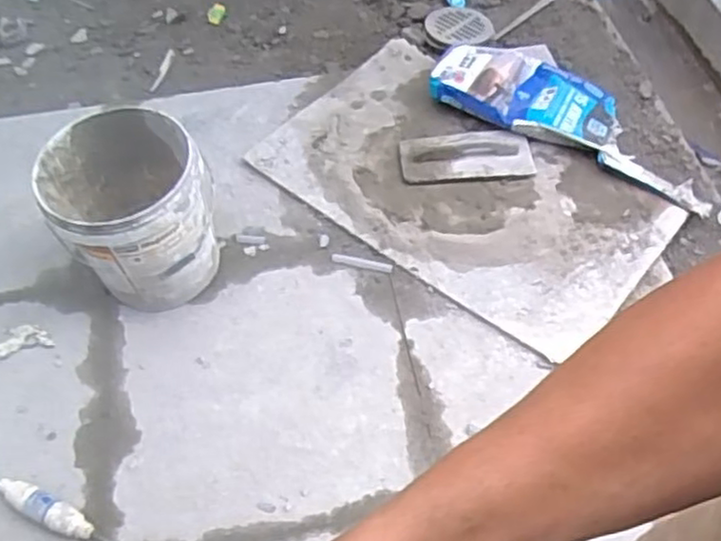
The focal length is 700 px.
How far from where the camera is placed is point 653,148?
1742mm

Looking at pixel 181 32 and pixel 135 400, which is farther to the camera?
pixel 181 32

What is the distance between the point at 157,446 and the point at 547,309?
798 millimetres

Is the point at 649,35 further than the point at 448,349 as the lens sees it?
Yes

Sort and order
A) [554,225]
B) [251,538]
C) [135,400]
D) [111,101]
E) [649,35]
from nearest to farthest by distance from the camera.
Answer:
[251,538] → [135,400] → [554,225] → [111,101] → [649,35]

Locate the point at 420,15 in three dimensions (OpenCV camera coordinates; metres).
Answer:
(0.172, -0.730, 2.006)

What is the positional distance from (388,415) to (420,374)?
0.107 m

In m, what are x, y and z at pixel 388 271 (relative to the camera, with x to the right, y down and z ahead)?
(0.059, 0.002, 1.486)

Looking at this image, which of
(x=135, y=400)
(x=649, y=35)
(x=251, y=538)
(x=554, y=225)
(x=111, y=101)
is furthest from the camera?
(x=649, y=35)

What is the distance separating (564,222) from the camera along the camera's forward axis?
5.035 feet

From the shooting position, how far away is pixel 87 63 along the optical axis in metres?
1.907

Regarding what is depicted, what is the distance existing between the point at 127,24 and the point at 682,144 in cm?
155.7

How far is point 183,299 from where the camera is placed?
4.695ft

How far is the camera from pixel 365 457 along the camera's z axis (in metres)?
1.254

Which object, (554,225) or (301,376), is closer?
(301,376)

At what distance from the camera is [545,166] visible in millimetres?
1631

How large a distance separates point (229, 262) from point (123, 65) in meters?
0.782

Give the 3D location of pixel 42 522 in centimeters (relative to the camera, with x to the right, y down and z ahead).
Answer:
(-52.3, 41.4, 114.9)

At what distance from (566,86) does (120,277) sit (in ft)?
3.789

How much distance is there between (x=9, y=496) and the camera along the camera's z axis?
3.851 feet

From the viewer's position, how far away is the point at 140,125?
1.348 metres

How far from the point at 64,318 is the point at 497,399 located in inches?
34.46

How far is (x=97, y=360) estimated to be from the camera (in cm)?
136.0
